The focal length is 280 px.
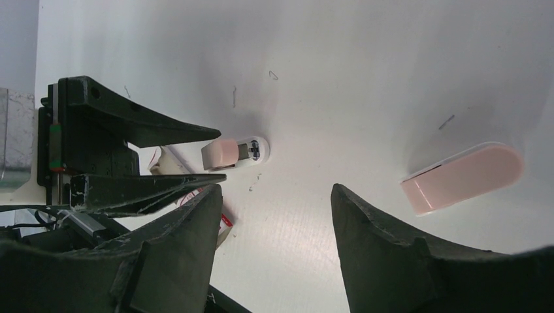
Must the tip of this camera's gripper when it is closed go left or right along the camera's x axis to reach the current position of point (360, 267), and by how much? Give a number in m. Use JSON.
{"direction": "right", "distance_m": 0.030}

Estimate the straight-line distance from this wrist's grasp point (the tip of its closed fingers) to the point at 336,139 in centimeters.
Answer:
9.9

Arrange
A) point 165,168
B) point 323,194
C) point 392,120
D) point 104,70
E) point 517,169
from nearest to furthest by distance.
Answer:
point 517,169
point 392,120
point 323,194
point 165,168
point 104,70

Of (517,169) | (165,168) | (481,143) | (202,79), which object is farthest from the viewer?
(165,168)

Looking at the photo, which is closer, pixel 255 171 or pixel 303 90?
pixel 303 90

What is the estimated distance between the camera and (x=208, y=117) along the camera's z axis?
30.9cm

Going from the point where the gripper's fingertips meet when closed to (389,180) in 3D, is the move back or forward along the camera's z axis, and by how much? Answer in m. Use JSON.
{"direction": "forward", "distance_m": 0.059}

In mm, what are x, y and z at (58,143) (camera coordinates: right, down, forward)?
(-133, -8, 167)

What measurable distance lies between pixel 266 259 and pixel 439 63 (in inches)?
8.64

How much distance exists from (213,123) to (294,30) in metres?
0.127

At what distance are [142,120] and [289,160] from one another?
124 millimetres

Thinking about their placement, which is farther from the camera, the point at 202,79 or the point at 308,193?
the point at 202,79

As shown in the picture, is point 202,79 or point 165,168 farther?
point 165,168

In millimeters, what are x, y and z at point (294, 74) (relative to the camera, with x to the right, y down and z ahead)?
(13, -74, 249)

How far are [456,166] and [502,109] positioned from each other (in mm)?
54

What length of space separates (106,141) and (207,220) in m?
0.143

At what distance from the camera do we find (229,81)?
11.44 inches

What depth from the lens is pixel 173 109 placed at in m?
0.340

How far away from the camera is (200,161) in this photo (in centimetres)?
31.7

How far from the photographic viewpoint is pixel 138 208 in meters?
0.226

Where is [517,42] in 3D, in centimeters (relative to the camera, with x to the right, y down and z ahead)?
(14.3, -6.8, 16.6)

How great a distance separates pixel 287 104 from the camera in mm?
254

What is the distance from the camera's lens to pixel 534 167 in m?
0.164

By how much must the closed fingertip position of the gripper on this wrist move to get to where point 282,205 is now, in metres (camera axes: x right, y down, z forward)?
(0.005, 0.028, 0.110)

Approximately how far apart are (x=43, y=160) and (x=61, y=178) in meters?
0.015

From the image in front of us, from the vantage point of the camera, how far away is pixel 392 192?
0.680 ft

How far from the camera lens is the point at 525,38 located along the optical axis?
165mm
